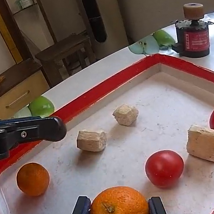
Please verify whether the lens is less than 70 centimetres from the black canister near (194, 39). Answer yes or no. yes
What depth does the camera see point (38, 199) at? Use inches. 8.0 inches
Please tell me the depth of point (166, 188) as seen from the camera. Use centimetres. 17.5 centimetres
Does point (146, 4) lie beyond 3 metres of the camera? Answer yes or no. no
